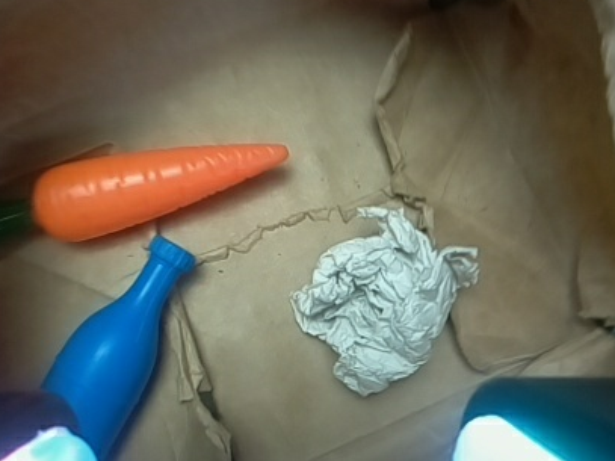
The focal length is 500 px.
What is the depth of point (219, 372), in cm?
19.8
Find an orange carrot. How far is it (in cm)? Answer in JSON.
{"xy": [154, 191], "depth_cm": 18.1}
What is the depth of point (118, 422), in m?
0.17
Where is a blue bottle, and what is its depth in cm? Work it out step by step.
Pixel: (112, 355)
Edges: (81, 324), (156, 365)
Size in pixels = √((156 − 81)² + (365 − 324)²) = 85 px
Real size ≈ 2.9 cm
Depth = focal length × real size / size in pixels = 500 × 2.9 / 85 = 17.1 cm
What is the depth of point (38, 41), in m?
0.17
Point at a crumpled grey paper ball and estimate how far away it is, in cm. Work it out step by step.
Pixel: (381, 298)
Edges: (334, 368), (420, 231)
Size in pixels = √((420 − 334)² + (368 − 231)²) = 162 px
Real size ≈ 5.9 cm
Depth = focal length × real size / size in pixels = 500 × 5.9 / 162 = 18.2 cm
